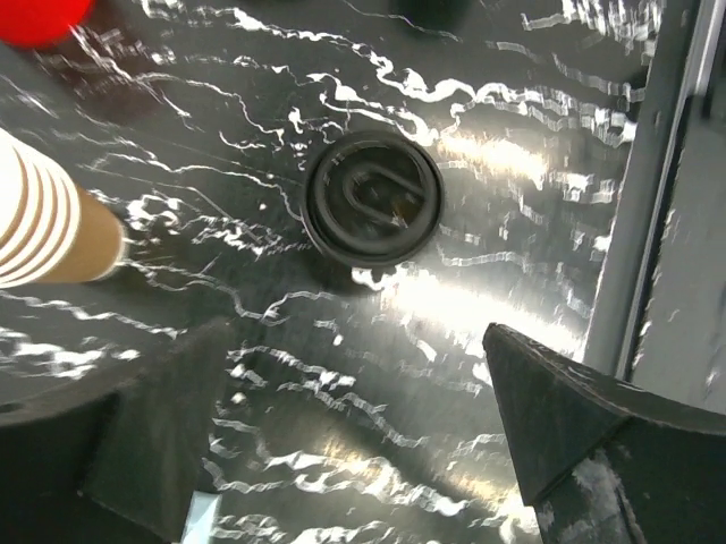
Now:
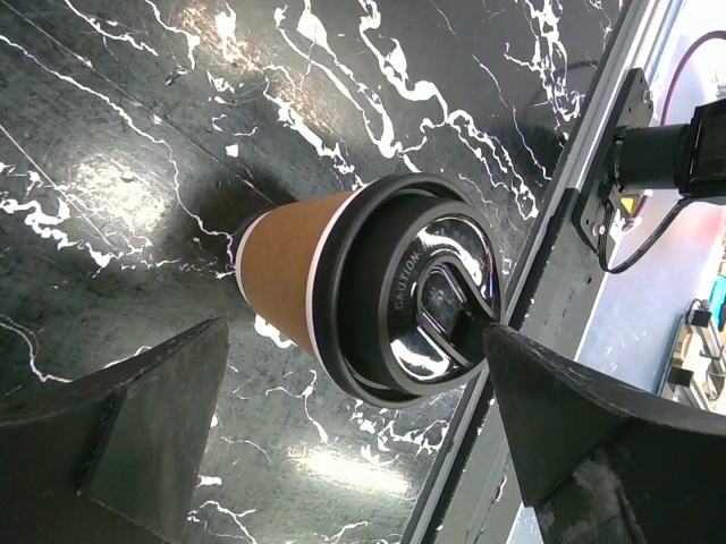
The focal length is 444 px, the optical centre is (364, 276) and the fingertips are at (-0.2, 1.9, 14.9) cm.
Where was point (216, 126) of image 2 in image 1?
[301, 168]
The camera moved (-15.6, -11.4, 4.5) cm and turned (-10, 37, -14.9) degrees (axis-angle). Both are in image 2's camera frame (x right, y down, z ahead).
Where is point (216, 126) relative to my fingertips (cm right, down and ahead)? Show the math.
Match in image 1: (301, 168)
Lens distortion: small
Corrected for the turn = (301, 168) rotated by (10, -37, 14.9) degrees = (-33, -50)
Parallax in x = -33 - 216 = -249 px
Pixels from centre = -33 - 364 = -397 px
Depth = (focal length · move right - pixels from centre · move ahead) / parallax = (444 · (-15.6) - (-397) · 4.5) / (-249) = (-6926.4 - (-1786.5)) / (-249) = -5139.9 / (-249) = 20.6 cm
Right of the camera = (x - centre x) · depth / focal length = (216 - 364) · 20.6 / 444 = -6.9 cm
Down from the camera = (y - centre y) · depth / focal length = (126 - 276) · 20.6 / 444 = -7.0 cm
Offset = (right, down, depth) - fingertips = (-6.9, -7.0, 20.6) - (-0.2, 1.9, 14.9) = (-6.7, -8.9, 5.7) cm
Between the fingers? no
